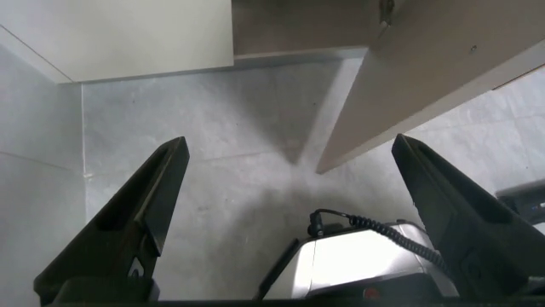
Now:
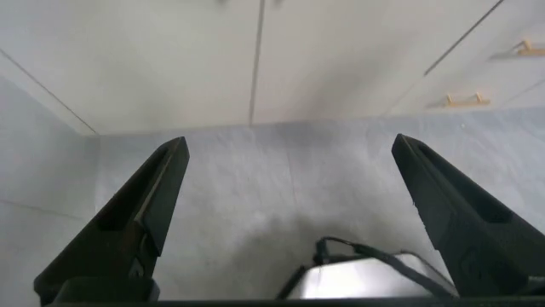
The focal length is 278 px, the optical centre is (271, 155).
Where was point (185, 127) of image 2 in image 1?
[162, 73]
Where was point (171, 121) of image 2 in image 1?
[147, 63]
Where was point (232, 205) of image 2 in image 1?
[221, 151]
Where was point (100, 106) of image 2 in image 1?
[66, 45]
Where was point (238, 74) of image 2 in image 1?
[210, 0]
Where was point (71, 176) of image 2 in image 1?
[47, 126]
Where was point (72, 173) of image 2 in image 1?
[49, 122]
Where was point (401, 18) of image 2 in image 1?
out of view
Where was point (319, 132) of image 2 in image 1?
[310, 73]
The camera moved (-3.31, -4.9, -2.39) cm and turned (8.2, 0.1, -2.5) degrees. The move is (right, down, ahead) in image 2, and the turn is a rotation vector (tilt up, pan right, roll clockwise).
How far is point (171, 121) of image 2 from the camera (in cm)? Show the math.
Same point in image 1: (147, 63)
Lens distortion: small
Without the rotation = (147, 63) rotated by (-8.2, -0.1, 2.5) degrees = (154, 100)
Parallax in y = 100 − 121 = -21 px
Pixels from centre = 100 − 155 = -55 px
Depth = (focal length × move down − pixels from centre × move ahead) / parallax = (278 × (-4.9) − (-55) × (-2.39)) / (-21) = (-1362.2 − 131.45) / (-21) = -1493.65 / (-21) = 71.1 cm
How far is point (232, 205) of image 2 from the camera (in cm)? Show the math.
Same point in image 1: (221, 151)
Lens distortion: small
Without the rotation = (221, 151) rotated by (-8.2, -0.1, 2.5) degrees = (219, 189)
Parallax in y = 189 − 205 = -16 px
Pixels from centre = 189 − 155 = 34 px
Depth = (focal length × move down − pixels from centre × move ahead) / parallax = (278 × (-4.9) − 34 × (-2.39)) / (-16) = (-1362.2 − (-81.26)) / (-16) = -1280.94 / (-16) = 80.1 cm
